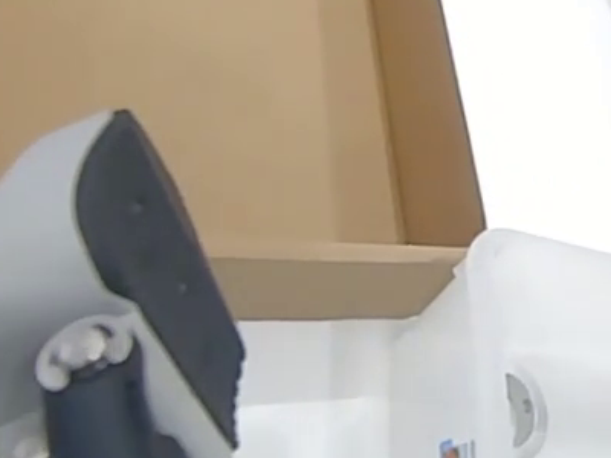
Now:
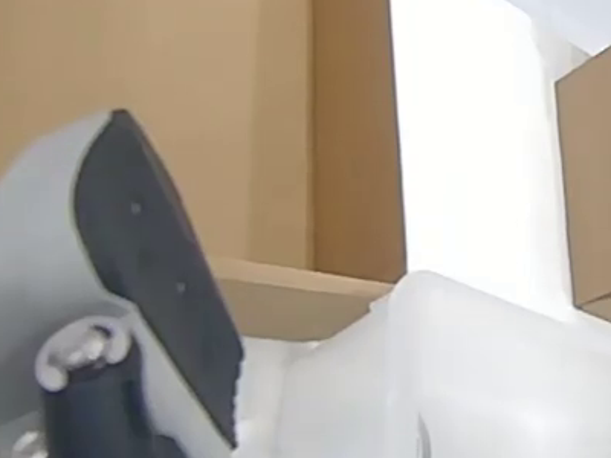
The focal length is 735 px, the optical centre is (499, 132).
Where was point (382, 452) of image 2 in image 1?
[477, 410]
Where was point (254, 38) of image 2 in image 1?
[315, 39]
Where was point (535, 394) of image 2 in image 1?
out of view
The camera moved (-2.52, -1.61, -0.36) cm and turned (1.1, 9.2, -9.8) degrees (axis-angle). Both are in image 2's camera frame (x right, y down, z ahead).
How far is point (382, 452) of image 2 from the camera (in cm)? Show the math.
Match in image 1: (477, 410)
Lens distortion: small
With the camera's turn undone = (477, 410) rotated by (-1.1, -9.2, 9.8) degrees = (307, 415)
Parallax in x = 307 - 382 = -75 px
Pixels from centre = 307 - 499 = -192 px
Depth = (focal length * move right - pixels from centre * move ahead) / parallax = (735 * (-2.52) - (-192) * (-0.36)) / (-75) = (-1852.2 - 69.12) / (-75) = -1921.32 / (-75) = 25.6 cm
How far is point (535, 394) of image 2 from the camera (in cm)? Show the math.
Match in image 1: out of view, so can't triangulate
Depth by eye: about 45.3 cm
